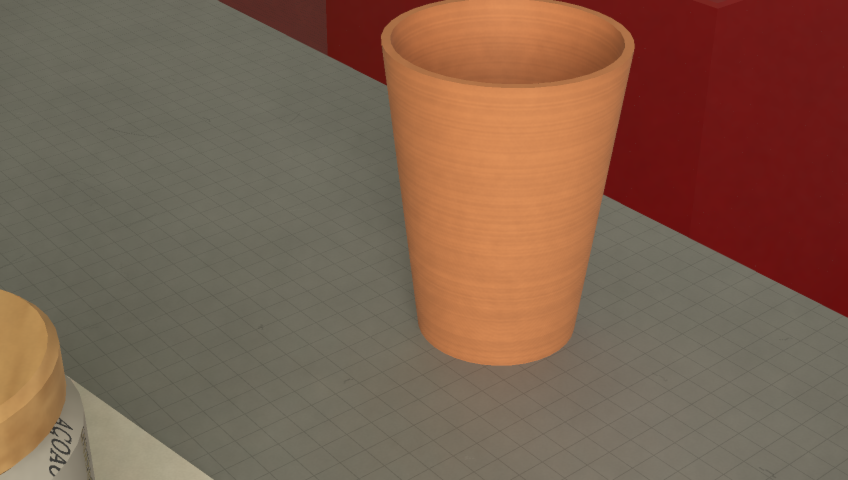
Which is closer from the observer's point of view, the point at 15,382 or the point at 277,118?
the point at 15,382

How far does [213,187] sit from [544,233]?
194mm

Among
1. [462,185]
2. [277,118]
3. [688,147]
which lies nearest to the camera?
[462,185]

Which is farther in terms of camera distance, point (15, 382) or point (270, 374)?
point (270, 374)

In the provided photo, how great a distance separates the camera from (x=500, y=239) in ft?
1.335

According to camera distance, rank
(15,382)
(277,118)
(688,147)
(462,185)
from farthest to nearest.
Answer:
(688,147), (277,118), (462,185), (15,382)

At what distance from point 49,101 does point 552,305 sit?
316 millimetres

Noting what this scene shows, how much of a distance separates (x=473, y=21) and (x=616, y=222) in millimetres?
124

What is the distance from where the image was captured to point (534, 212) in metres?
0.402

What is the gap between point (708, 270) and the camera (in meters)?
0.494

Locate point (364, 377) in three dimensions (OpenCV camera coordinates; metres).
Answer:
(-0.020, 0.046, 0.433)

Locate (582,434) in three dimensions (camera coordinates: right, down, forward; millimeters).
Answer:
(50, 62, 407)

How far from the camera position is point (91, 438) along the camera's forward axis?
0.403 meters

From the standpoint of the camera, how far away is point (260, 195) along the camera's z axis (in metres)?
0.545

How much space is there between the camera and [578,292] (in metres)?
0.441

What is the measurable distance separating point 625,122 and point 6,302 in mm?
1298

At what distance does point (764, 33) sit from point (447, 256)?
1107 millimetres

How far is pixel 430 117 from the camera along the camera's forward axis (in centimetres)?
39.0

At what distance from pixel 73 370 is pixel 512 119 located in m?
0.175

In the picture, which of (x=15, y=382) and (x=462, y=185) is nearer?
(x=15, y=382)

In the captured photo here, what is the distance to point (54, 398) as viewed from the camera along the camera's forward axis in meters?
0.258

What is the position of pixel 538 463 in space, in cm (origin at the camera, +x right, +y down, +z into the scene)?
(3.5, 6.9, 39.4)

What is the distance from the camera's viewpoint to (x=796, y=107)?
153.8 cm
